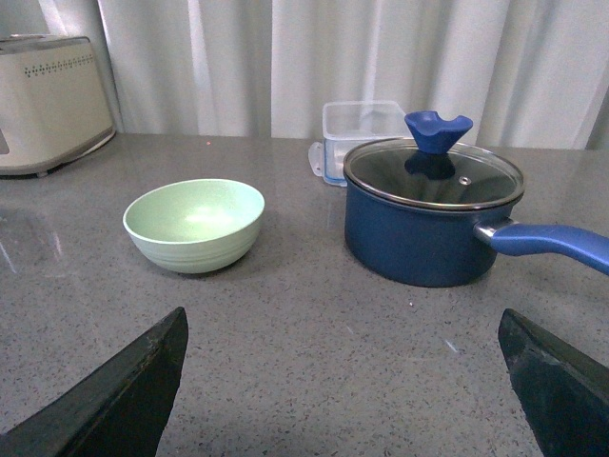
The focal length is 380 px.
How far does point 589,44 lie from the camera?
1.929 ft

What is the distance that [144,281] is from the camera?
1.137 ft

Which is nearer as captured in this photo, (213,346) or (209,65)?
(213,346)

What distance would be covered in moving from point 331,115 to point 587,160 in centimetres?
43.5

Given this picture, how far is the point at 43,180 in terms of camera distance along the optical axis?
1.821 ft

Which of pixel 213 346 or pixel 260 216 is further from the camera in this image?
pixel 260 216

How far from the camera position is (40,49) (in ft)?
1.734

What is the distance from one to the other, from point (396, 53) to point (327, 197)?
0.985 feet

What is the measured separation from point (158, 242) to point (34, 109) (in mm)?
384

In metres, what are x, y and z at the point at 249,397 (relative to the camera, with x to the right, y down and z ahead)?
(-0.036, 0.106, 0.244)

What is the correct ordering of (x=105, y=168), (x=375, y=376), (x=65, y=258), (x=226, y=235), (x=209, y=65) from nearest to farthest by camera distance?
(x=375, y=376), (x=226, y=235), (x=65, y=258), (x=105, y=168), (x=209, y=65)

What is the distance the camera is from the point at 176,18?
2.098 ft

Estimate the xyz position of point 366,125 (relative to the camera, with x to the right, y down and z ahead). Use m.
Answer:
(0.113, -0.197, 0.690)

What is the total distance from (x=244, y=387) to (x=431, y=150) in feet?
0.804

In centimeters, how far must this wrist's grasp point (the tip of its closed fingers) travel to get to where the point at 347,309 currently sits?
22.0

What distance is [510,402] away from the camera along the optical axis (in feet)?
0.788

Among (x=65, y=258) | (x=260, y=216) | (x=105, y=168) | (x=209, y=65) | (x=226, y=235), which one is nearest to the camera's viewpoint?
(x=226, y=235)

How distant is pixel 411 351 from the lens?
276mm

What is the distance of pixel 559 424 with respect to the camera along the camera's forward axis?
0.079 m

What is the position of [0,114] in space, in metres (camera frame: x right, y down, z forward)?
(-0.415, -0.162, 0.512)

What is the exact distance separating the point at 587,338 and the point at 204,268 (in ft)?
1.034

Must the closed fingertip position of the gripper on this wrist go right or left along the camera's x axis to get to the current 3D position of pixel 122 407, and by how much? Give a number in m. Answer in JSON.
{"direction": "left", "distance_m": 0.042}

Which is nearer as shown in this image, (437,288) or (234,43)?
(437,288)

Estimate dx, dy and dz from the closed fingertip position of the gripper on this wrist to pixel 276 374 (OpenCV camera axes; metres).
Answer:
(-0.027, 0.074, 0.158)

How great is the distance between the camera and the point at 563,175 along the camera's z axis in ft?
1.876

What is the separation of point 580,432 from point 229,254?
0.293 metres

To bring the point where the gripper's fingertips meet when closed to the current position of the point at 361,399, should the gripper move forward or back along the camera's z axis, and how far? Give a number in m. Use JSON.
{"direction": "forward", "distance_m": 0.142}
